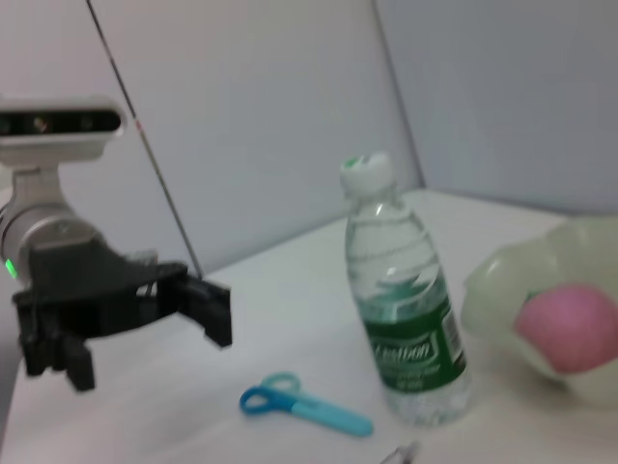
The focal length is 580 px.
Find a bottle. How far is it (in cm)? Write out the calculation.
Pixel: (396, 277)
Opposite edges: (360, 158), (439, 424)
Span in the image = √((439 − 360)² + (424 − 158)²) = 277 px
Physical span ≈ 17.7 cm
Distance = focal length × physical span ÷ span in the image = 580 × 17.7 ÷ 277 = 37.1 cm
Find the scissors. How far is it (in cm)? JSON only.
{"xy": [286, 398], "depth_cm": 44.6}
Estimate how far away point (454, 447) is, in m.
0.356
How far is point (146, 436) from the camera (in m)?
0.470
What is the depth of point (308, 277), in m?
0.685
